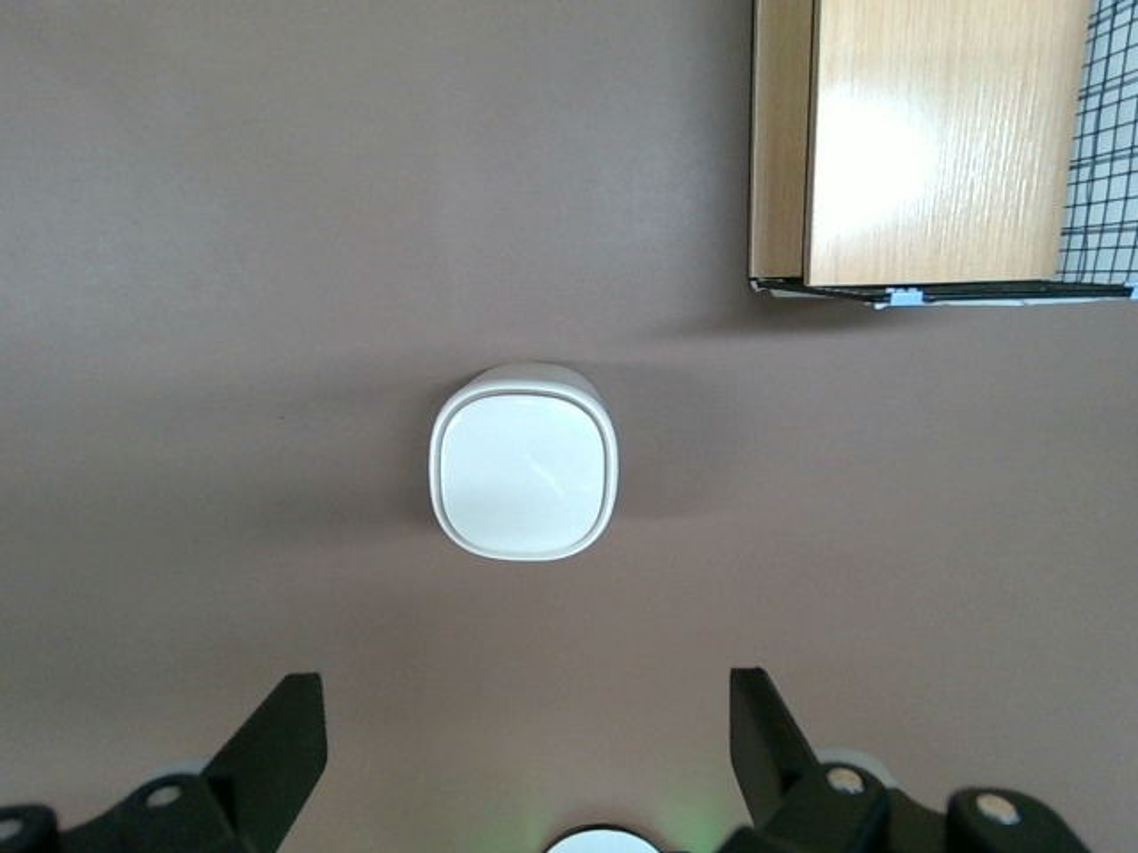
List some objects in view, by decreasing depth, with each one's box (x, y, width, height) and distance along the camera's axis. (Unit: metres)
- white round object: [429, 364, 190, 196]; 0.483 m
- light wooden box: [750, 0, 340, 288]; 0.409 m

